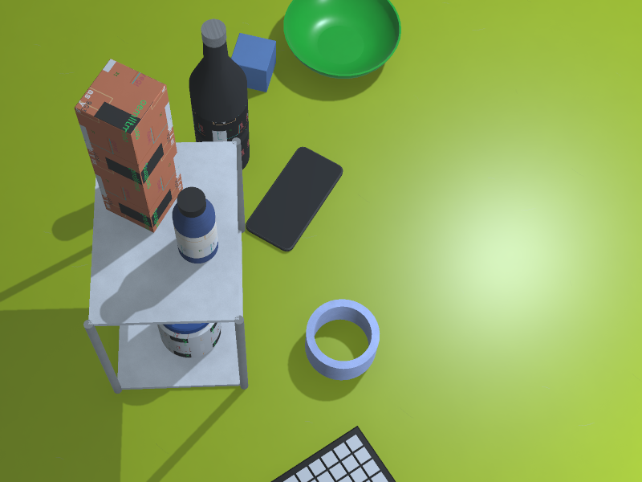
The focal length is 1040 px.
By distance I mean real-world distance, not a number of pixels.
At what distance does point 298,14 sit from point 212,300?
0.610m

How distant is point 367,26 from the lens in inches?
63.80

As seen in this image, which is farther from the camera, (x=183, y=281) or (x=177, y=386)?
(x=177, y=386)

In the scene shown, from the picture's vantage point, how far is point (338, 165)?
151.2cm

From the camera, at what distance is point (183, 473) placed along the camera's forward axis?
1.320m

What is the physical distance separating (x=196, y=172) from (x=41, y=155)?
1.252ft

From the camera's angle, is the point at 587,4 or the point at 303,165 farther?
the point at 587,4

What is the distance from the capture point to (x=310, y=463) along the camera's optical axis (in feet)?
4.316

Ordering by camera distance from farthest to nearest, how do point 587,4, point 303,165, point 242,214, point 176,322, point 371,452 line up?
point 587,4
point 303,165
point 242,214
point 371,452
point 176,322

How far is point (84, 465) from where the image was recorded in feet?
4.328

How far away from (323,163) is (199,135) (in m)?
0.195

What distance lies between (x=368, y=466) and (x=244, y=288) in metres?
0.299

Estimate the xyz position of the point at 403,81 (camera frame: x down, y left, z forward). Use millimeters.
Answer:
(-244, -126, 1589)

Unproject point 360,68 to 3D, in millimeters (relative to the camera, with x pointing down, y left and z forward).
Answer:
(-263, -61, 1584)

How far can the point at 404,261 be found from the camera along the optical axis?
1460 mm

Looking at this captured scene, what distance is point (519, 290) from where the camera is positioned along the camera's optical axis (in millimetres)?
1449

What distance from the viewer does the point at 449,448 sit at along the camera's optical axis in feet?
4.426
